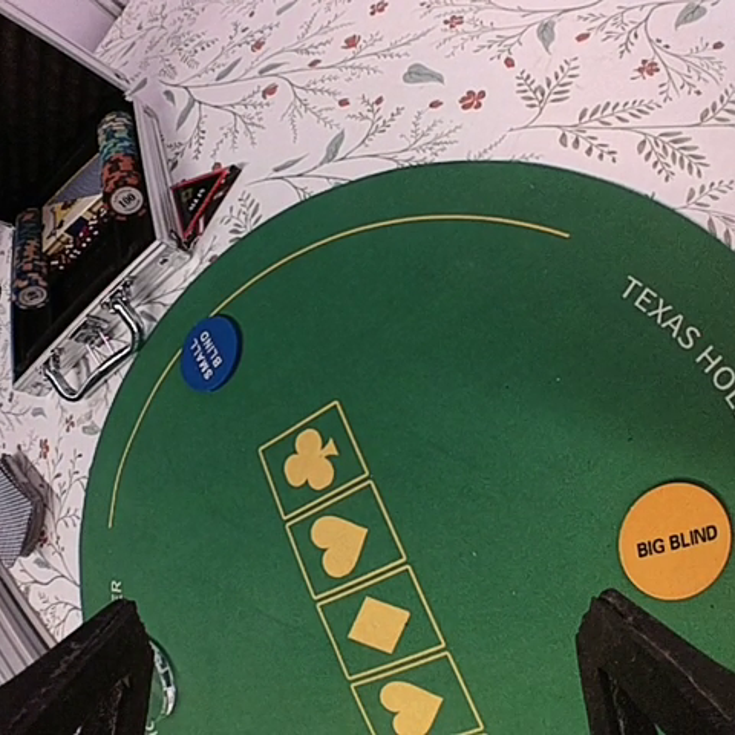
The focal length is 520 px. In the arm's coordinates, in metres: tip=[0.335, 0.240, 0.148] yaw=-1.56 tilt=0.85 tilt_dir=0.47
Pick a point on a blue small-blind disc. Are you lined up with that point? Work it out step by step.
Blue small-blind disc: pixel (210, 352)
Where the gripper would land, going straight down: (504, 565)
Offset right in the image ≈ -0.168 m
Offset up in the image ≈ 0.124 m
Image right, in the arm's axes = (cos(yaw), sin(yaw)) = (cos(-1.56), sin(-1.56)) = (0.011, -1.000)
Image up, in the arm's axes = (-sin(yaw), cos(yaw)) = (1.000, 0.011)
Move = offset right * image right + offset up * image up = -0.168 * (0.011, -1.000) + 0.124 * (1.000, 0.011) = (0.122, 0.169) m
Target = tip + move = (0.335, 0.240) + (0.122, 0.169) = (0.457, 0.409) m
Distance to move = sqrt(0.122^2 + 0.169^2) = 0.208 m
Lined up (within 0.02 m)? 0.208 >= 0.02, so no
